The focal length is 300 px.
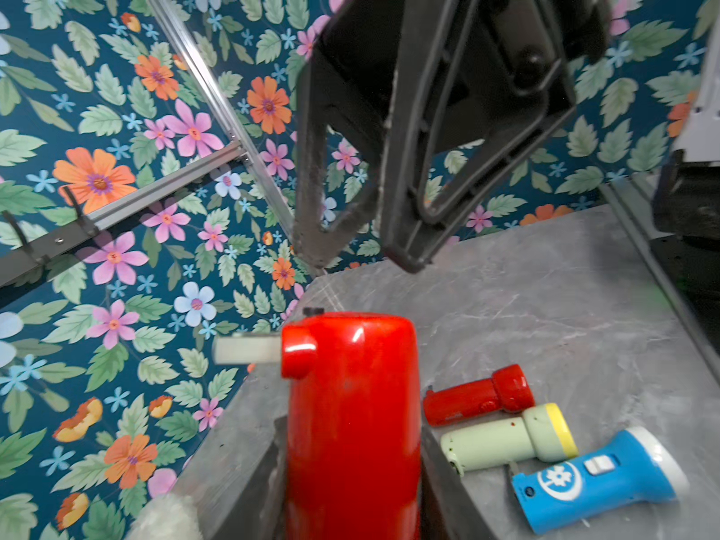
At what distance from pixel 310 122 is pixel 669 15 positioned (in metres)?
0.668

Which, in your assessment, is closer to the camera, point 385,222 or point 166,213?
point 385,222

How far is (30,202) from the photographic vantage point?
0.448m

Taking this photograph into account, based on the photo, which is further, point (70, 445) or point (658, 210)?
point (70, 445)

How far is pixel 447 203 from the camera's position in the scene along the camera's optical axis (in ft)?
0.332

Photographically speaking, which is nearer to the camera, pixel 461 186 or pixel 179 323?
pixel 461 186

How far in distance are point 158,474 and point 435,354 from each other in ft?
1.696

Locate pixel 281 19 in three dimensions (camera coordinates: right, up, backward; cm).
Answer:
(-16.5, 49.8, -64.0)

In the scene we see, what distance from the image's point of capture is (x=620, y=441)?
0.835 feet

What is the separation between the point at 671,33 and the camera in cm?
47.0

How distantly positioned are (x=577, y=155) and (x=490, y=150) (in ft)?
2.117

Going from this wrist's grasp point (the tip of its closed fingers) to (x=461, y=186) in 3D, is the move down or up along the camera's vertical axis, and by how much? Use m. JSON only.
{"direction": "up", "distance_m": 0.078}

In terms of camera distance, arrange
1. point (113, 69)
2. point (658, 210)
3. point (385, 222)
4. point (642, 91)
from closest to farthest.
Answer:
point (385, 222)
point (658, 210)
point (642, 91)
point (113, 69)

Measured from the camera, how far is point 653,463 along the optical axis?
0.752 feet

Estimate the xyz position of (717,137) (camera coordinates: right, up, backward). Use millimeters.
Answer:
(318, 110, -270)

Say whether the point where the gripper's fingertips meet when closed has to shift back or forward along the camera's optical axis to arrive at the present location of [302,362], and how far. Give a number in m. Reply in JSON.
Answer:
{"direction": "back", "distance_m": 0.023}

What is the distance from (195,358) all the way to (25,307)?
0.862 feet

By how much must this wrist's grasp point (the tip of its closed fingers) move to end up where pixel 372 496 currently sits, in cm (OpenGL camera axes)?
(0.3, 0.3, 2.7)

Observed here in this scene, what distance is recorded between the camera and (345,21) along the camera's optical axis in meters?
0.110

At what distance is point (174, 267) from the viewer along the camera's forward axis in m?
0.613

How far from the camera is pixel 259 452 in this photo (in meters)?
0.486

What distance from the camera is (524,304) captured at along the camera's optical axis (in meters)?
0.480

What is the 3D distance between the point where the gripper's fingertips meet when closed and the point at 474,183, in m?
0.090

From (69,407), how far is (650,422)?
733 mm

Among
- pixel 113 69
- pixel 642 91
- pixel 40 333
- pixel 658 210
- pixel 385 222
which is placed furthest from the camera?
pixel 113 69

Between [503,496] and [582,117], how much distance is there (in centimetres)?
60.6

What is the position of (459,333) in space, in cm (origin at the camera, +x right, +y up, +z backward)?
(16.3, -9.8, -49.7)
